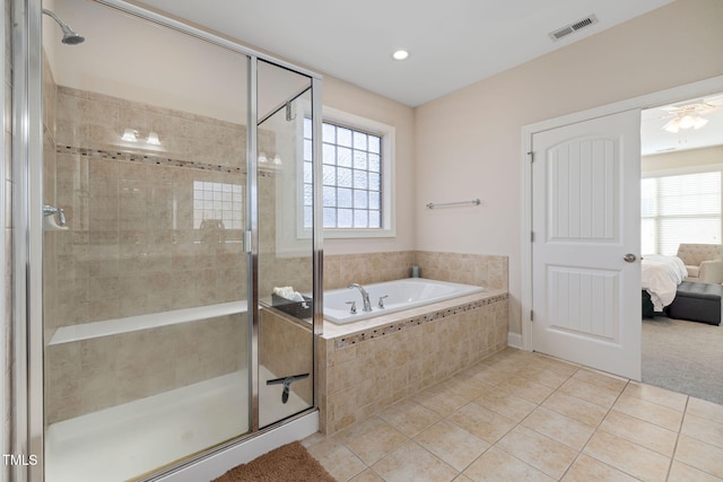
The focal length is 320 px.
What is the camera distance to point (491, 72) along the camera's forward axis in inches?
118

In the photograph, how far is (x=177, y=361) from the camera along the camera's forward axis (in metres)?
2.14

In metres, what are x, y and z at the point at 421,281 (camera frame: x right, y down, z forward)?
(0.64, 0.43, 3.41)

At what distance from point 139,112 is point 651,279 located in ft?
16.8

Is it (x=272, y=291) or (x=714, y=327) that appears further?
(x=714, y=327)

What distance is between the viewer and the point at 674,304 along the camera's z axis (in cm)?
381

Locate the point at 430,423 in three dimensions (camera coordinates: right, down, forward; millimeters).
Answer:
(395, 1041, 1831)

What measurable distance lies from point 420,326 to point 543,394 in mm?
918

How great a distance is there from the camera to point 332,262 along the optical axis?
3053mm

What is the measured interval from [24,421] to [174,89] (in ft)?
6.36

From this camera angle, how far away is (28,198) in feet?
3.59

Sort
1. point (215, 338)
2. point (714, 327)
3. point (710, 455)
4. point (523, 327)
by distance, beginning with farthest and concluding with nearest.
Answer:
point (714, 327)
point (523, 327)
point (215, 338)
point (710, 455)

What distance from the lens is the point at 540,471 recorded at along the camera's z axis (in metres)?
1.46

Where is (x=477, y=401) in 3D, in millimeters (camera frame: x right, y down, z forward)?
(742, 1027, 2062)

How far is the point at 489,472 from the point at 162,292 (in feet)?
6.94

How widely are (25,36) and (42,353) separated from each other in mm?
1094

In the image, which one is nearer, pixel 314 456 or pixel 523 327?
pixel 314 456

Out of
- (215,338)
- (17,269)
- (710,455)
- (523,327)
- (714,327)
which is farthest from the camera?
(714,327)

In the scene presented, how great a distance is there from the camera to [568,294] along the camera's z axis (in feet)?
8.65

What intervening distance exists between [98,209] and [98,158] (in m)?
0.30

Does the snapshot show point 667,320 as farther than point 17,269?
Yes

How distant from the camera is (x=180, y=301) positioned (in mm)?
2174

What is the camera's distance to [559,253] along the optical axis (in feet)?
8.75
